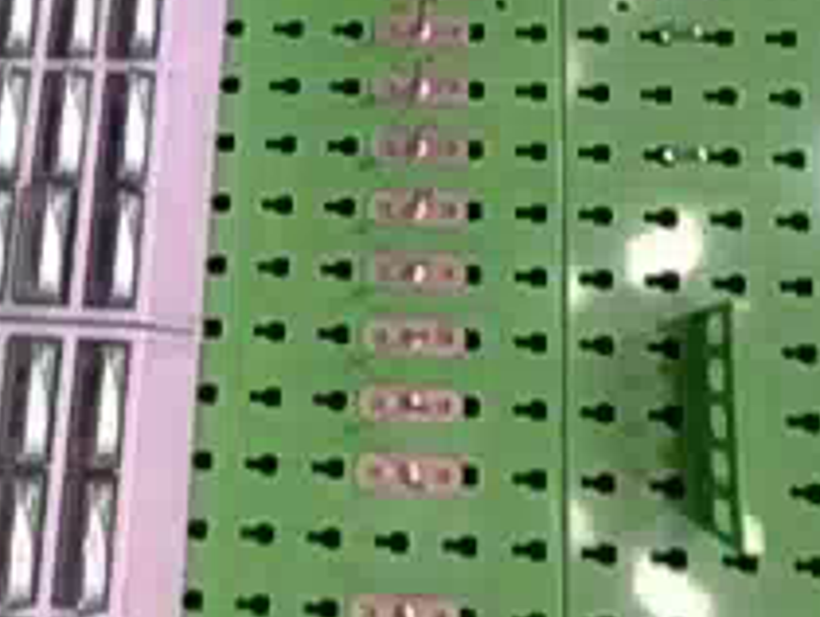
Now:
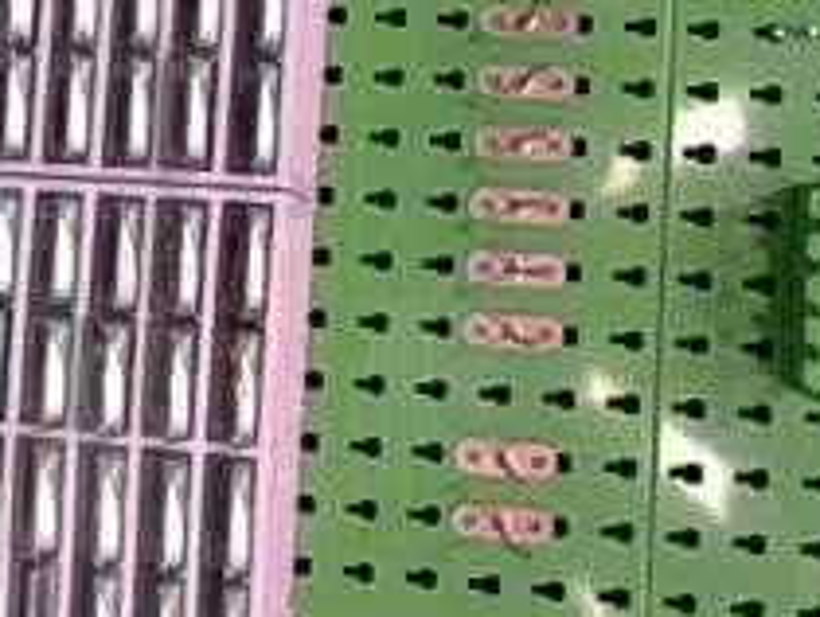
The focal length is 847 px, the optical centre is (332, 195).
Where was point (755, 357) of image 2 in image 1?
[664, 495]
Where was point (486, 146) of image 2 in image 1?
[377, 274]
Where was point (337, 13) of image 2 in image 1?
[226, 139]
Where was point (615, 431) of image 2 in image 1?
[521, 581]
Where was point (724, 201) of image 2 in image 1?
[624, 327]
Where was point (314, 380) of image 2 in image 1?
[198, 530]
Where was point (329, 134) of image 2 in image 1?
[217, 264]
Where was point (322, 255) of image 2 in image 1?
[208, 392]
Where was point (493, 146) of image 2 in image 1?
[385, 274]
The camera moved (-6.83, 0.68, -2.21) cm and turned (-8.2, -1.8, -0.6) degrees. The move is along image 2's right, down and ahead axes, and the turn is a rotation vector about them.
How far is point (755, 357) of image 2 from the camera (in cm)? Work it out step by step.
In image 1: (664, 495)
Lens distortion: small
Without the rotation = (664, 495) rotated by (8.2, 1.8, 0.6) degrees = (679, 371)
Parallax in x = 679 − 755 = -76 px
Pixels from centre = 679 − 332 = 347 px
Depth = (focal length × move right − pixels from centre × move ahead) ÷ parallax = (847 × (-6.83) − 347 × (-2.21)) ÷ (-76) = (-5785.01 − (-766.87)) ÷ (-76) = -5018.14 ÷ (-76) = 66.0 cm
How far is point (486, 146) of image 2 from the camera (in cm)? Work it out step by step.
In image 1: (377, 274)
Lens distortion: small
Without the rotation = (377, 274) rotated by (8.2, 1.8, 0.6) degrees = (403, 153)
Parallax in x = 403 − 486 = -83 px
Pixels from centre = 403 − 332 = 71 px
Depth = (focal length × move right − pixels from centre × move ahead) ÷ parallax = (847 × (-6.83) − 71 × (-2.21)) ÷ (-83) = (-5785.01 − (-156.91)) ÷ (-83) = -5628.1 ÷ (-83) = 67.8 cm
